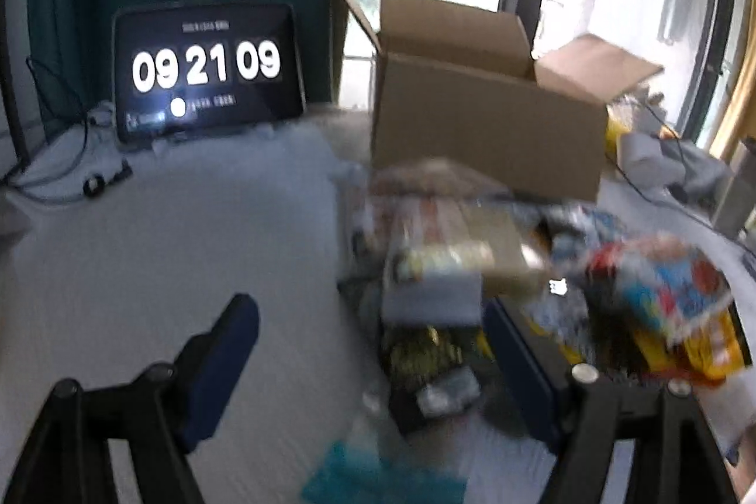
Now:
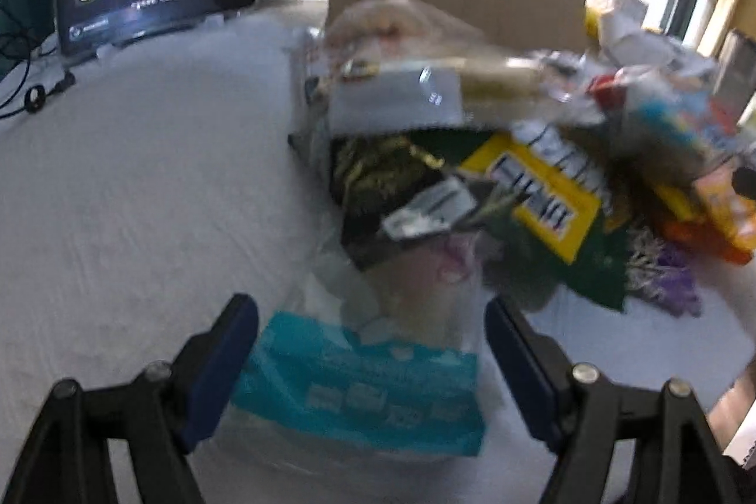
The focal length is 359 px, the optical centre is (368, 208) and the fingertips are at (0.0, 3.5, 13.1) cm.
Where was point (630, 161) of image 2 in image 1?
[615, 316]
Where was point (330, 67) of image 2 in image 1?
[374, 219]
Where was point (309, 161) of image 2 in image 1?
[358, 317]
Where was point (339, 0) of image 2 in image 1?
[384, 148]
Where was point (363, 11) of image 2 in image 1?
[406, 173]
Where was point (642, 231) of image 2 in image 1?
[619, 370]
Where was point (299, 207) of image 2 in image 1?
[349, 354]
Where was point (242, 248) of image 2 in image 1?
[300, 384]
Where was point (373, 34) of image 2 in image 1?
[414, 193]
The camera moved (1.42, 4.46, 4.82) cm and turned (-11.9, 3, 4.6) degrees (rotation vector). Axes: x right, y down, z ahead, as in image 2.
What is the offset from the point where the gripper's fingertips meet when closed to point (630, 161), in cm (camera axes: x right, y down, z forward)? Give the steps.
In image 1: (615, 316)
Lens distortion: too large to triangulate
Depth by eye ≈ 15.4 cm
Right of the camera ≈ 14.1 cm
Down from the camera ≈ -2.5 cm
From the fingertips = (right, down, depth) - fingertips = (14.1, -2.5, 15.4) - (0.0, 3.5, 13.1) = (14.1, -6.0, 2.3) cm
Between the fingers? no
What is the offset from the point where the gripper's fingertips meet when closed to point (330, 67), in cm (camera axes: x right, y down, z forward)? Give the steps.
In image 1: (374, 219)
Lens distortion: too large to triangulate
Depth by eye ≈ 22.4 cm
Right of the camera ≈ -2.5 cm
Down from the camera ≈ -9.3 cm
From the fingertips = (right, down, depth) - fingertips = (-2.5, -9.3, 22.4) - (0.0, 3.5, 13.1) = (-2.5, -12.8, 9.3) cm
Between the fingers? no
